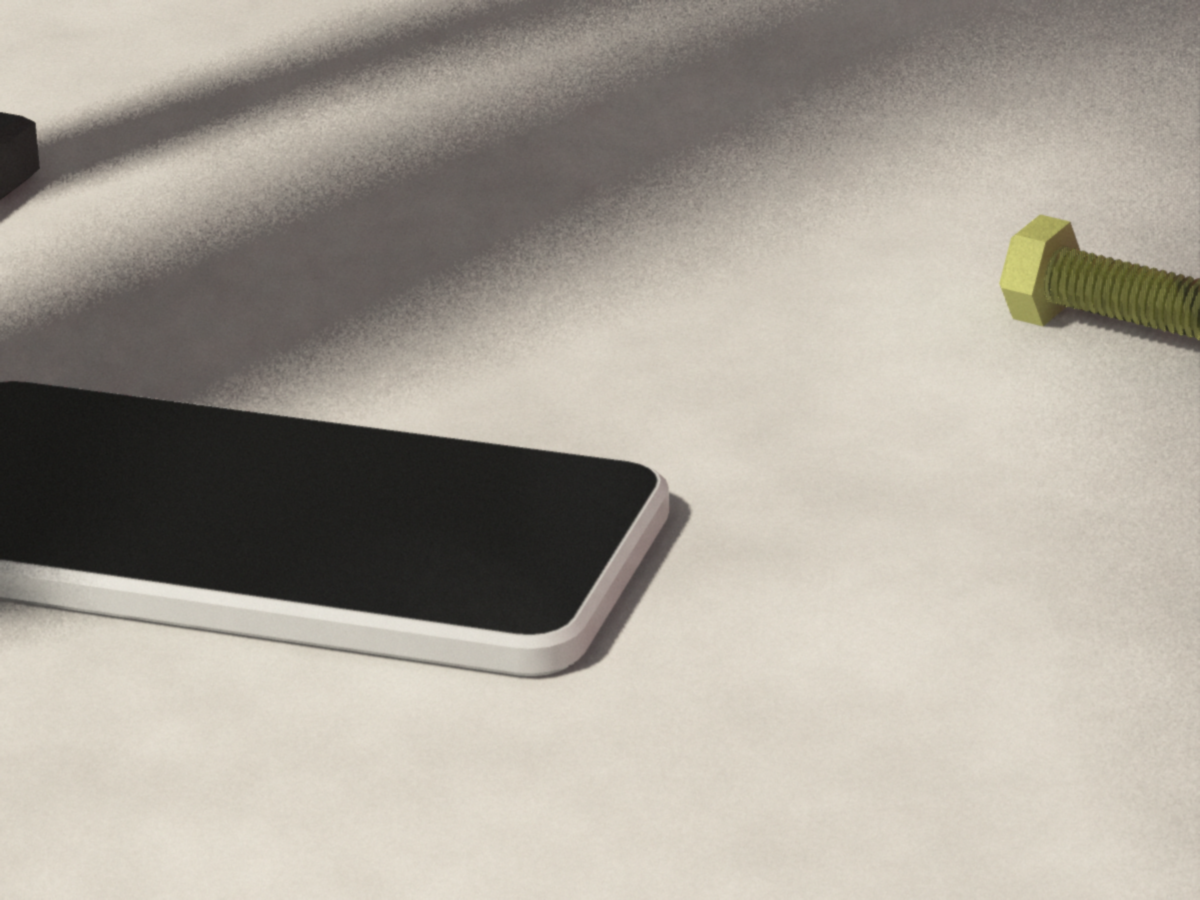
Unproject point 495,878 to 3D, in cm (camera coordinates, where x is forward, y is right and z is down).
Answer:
(71.7, -1.7, 6.9)

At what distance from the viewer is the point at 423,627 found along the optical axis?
772mm

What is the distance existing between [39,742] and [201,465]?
0.280 feet

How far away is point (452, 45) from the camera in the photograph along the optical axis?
101.5 centimetres

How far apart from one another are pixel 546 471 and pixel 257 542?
57 mm

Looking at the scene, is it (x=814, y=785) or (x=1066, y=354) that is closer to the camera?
(x=814, y=785)

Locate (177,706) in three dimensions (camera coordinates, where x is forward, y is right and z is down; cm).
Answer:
(76.5, -7.3, 4.4)

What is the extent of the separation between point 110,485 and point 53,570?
0.03 meters

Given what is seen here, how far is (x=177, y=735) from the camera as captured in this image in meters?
0.76

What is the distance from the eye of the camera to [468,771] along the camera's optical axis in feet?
2.44

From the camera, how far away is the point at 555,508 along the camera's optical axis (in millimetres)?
807

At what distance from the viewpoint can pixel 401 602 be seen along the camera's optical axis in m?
0.78

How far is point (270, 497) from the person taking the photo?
813 mm

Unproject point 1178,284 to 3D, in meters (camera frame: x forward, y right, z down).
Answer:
(0.867, 0.113, -0.032)

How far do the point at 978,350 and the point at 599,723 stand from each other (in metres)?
0.15

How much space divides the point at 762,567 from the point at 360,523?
0.07m

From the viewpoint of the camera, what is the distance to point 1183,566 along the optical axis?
31.46 inches

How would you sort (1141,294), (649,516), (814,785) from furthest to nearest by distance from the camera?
(1141,294) → (649,516) → (814,785)

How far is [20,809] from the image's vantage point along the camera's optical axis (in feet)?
2.42

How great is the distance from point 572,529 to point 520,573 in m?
0.02

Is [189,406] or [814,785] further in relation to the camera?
[189,406]

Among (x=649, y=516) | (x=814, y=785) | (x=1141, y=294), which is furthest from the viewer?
(x=1141, y=294)

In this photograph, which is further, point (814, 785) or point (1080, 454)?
point (1080, 454)
